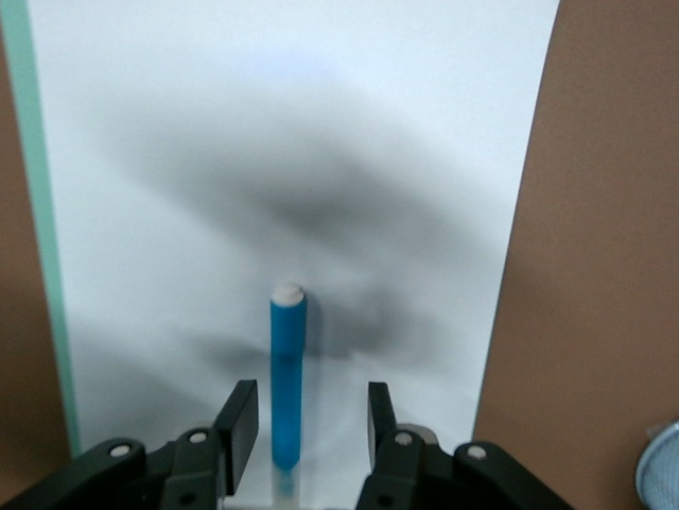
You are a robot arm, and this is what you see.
Determine whether pixel column 572, row 360 is positioned at a distance of less than 100 mm from the camera. Return a boolean. False
What is the distance between the camera and pixel column 276, row 58? Answer in millimetres. Leave out the unit. 170
What's farther from the viewpoint: pixel column 313, row 323 or pixel column 333, row 68? pixel column 313, row 323
Please report the distance between the lens and the marker near column 288, row 373. Answer in millimetres. Leave out the unit. 200
how about pixel column 502, row 362, is it farther than 500 mm from the camera
Return a boolean. False
depth of pixel column 83, row 188
Answer in millimetres. Leave out the unit. 185
